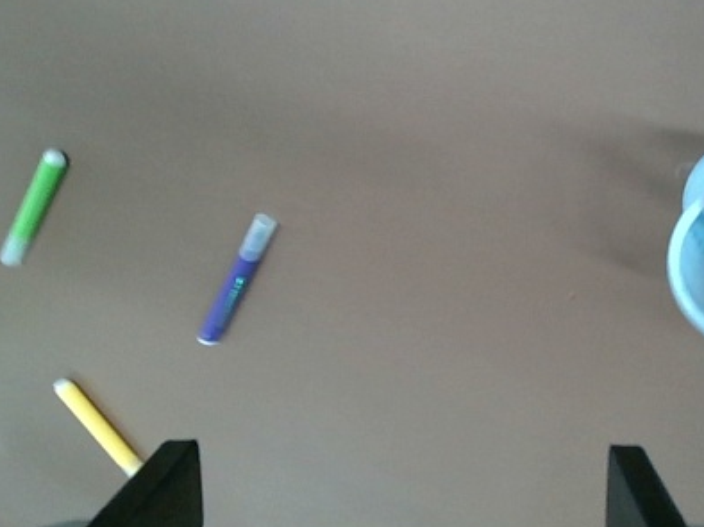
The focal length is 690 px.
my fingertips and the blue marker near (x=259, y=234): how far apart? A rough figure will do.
Roughly 38 centimetres.
